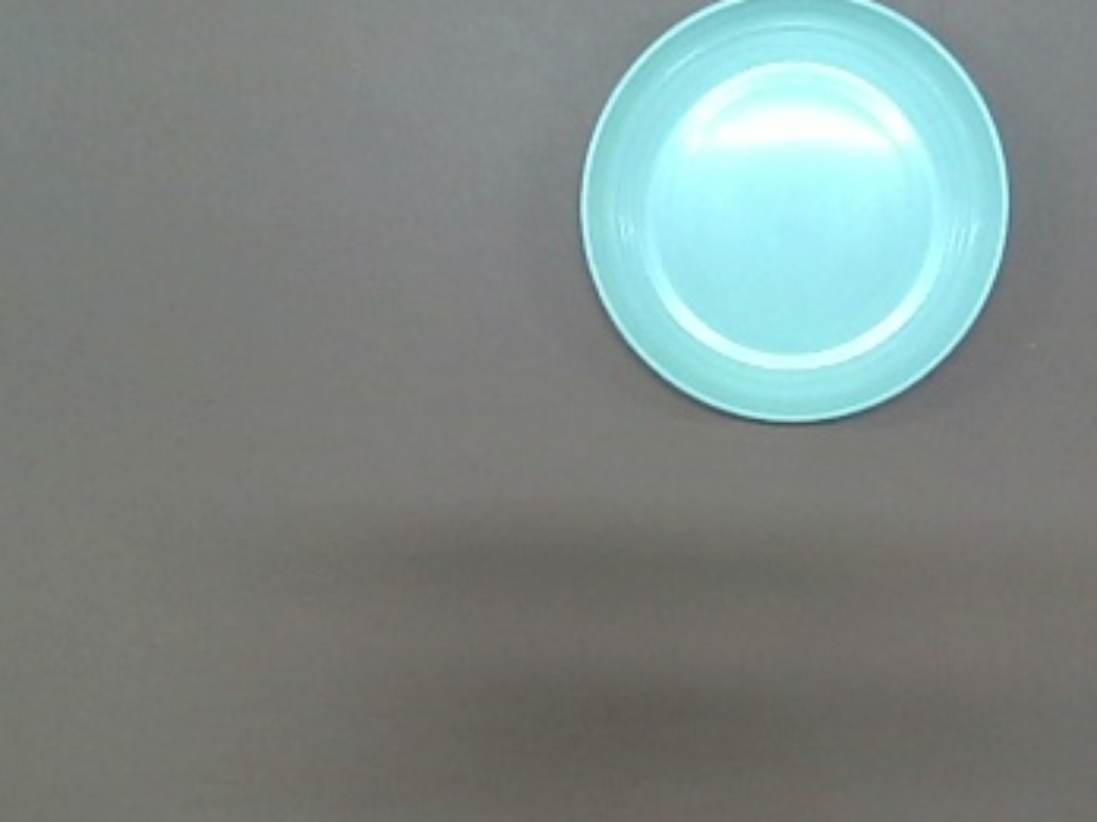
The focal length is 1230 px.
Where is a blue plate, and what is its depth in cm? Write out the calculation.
Position in the image: (795, 190)
Edges: (584, 204), (1007, 204)
Apparent size = 1007 - 584 = 423 px
True size: about 19.5 cm
Distance = focal length * true size / apparent size = 1230 * 19.5 / 423 = 56.7 cm
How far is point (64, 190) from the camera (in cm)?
58.8
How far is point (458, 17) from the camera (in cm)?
57.4
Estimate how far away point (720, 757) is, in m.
0.637
